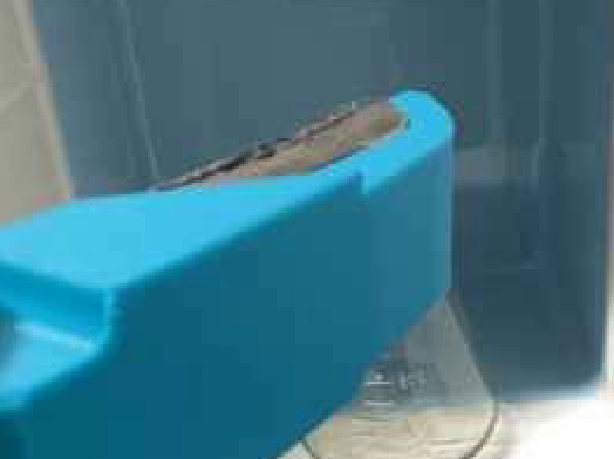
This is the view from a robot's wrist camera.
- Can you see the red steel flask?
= No
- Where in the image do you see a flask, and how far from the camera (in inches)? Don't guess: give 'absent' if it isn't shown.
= (420, 432), 16.4in
